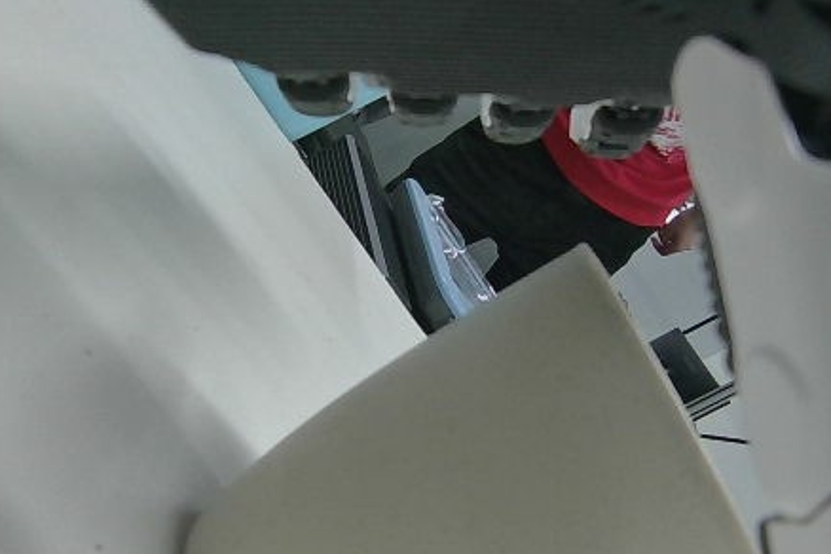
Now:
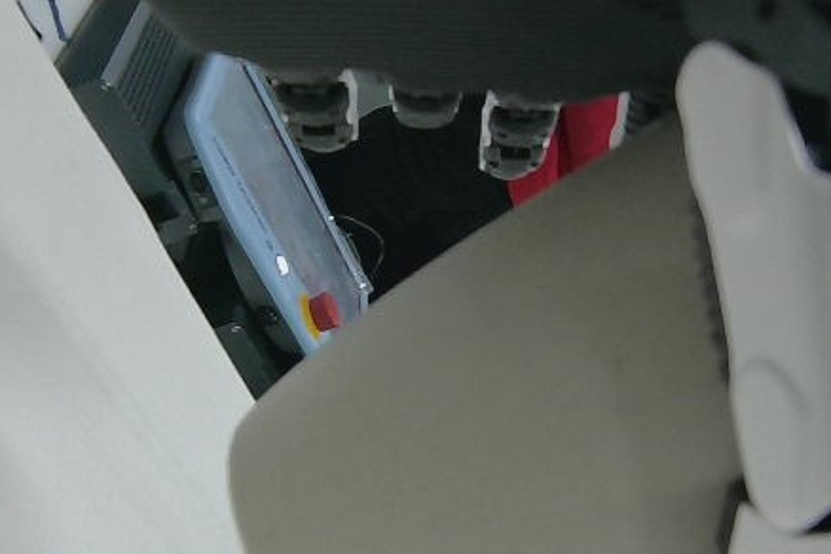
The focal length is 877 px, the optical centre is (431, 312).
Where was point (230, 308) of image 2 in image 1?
hidden
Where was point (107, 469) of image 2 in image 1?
out of view
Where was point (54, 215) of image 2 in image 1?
hidden
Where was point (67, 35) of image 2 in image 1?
hidden
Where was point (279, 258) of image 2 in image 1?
hidden
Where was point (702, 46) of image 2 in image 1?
on the gripper
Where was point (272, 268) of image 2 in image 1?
hidden
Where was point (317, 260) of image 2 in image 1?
hidden
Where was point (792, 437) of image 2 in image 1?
moved
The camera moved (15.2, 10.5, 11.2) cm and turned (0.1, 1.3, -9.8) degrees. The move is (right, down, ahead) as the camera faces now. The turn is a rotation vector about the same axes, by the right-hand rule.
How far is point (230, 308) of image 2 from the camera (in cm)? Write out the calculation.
Match in image 1: hidden, so can't triangulate
Depth by eye ≈ 62.3 cm
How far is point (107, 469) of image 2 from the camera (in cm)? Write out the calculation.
Match in image 1: out of view, so can't triangulate
Depth by eye ≈ 36.0 cm
